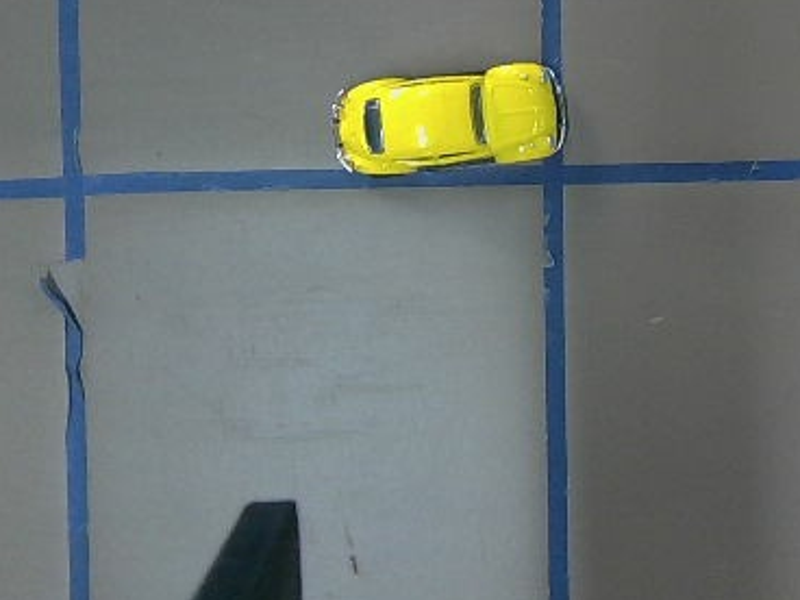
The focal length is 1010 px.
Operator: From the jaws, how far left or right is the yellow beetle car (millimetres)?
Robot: Left 71 mm
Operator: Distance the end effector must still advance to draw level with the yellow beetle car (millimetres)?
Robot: 315 mm
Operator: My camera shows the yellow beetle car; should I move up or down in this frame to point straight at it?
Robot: Up
